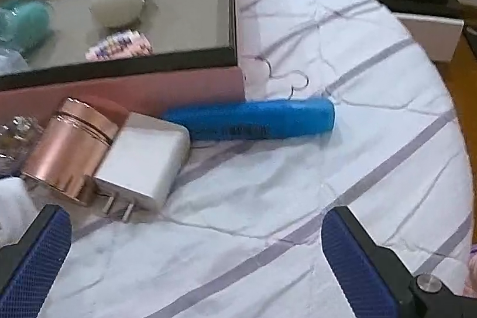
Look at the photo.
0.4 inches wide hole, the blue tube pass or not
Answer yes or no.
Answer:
No
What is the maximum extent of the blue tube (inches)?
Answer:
3.7
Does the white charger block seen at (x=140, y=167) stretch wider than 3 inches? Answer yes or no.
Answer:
No
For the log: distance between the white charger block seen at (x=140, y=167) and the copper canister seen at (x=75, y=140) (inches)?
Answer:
1.6
